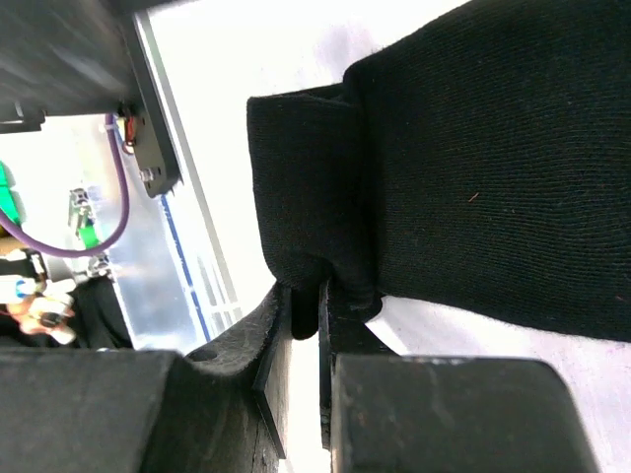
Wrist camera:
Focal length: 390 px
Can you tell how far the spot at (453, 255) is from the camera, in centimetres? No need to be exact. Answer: 11 cm, roughly.
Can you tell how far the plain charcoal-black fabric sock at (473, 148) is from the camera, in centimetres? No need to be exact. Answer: 10 cm, roughly.
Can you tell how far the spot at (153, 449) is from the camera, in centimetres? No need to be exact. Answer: 3 cm, roughly.
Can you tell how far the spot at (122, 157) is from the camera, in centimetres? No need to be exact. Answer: 42 cm, roughly.
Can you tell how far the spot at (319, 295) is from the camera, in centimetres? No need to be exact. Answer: 12 cm, roughly.
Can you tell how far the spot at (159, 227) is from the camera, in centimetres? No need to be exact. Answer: 37 cm, roughly.
